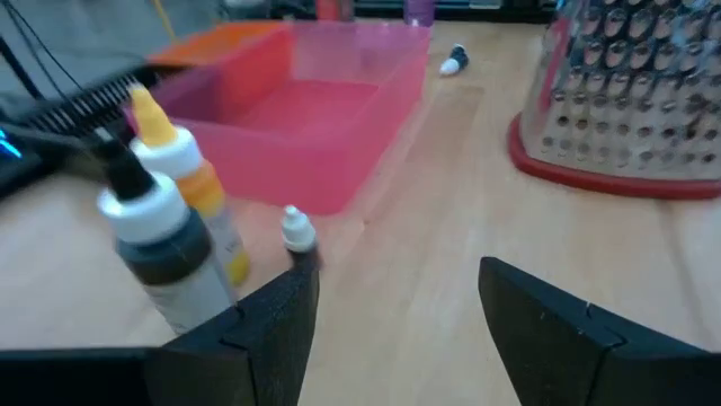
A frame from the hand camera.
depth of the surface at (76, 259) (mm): 250
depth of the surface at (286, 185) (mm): 256
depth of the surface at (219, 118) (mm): 369
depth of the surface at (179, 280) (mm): 152
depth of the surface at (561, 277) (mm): 213
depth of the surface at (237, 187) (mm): 283
